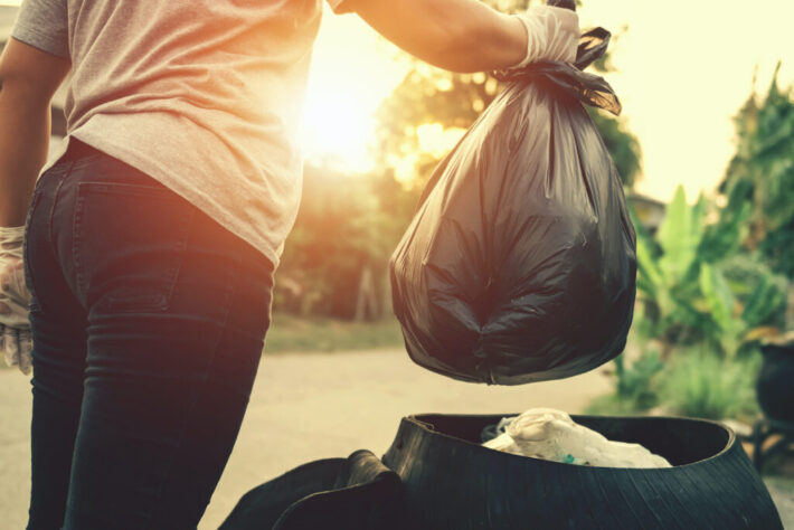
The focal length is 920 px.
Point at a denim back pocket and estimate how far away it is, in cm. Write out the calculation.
Pixel: (129, 245)
Opposite edges: (120, 312), (136, 183)
Size in pixels = √((136 - 120)² + (312 - 183)²) = 130 px
True size ≈ 15.0 cm
Depth = focal length · true size / size in pixels = 920 · 15.0 / 130 = 106.2 cm
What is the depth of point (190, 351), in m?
1.061
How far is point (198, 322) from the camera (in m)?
1.064
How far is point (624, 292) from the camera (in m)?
1.271
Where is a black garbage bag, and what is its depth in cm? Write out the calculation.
Pixel: (521, 239)
Opposite edges: (481, 380), (585, 35)
Size in pixels = √((585 - 481)² + (380 - 35)²) = 360 px
True size ≈ 49.4 cm
Depth = focal length · true size / size in pixels = 920 · 49.4 / 360 = 126.2 cm
